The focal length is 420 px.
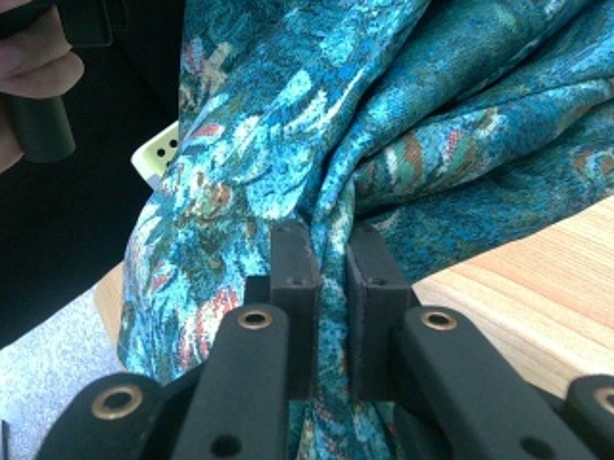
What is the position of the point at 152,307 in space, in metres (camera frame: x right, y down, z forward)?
(-0.049, 0.024, 0.128)

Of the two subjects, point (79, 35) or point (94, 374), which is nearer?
point (79, 35)

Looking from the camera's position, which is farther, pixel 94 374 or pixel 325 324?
pixel 94 374

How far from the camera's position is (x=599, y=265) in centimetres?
24.1

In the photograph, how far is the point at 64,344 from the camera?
4.270ft

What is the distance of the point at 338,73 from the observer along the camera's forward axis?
0.112 meters

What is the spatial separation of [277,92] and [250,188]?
0.131ft

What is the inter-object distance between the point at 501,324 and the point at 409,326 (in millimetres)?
191

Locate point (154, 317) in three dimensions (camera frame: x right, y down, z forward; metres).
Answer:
(-0.047, 0.027, 0.126)

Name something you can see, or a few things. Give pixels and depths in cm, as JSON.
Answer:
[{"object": "cloth", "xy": [378, 123], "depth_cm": 9.9}]

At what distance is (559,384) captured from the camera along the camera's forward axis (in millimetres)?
207

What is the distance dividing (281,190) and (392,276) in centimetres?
4.0

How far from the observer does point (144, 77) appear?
0.880 m

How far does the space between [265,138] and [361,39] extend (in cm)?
3.8

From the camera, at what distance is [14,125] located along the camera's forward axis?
19.2cm

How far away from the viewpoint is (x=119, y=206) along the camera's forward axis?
3.278 feet

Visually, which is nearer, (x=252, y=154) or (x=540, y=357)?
(x=252, y=154)

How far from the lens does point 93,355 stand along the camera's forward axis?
48.16 inches
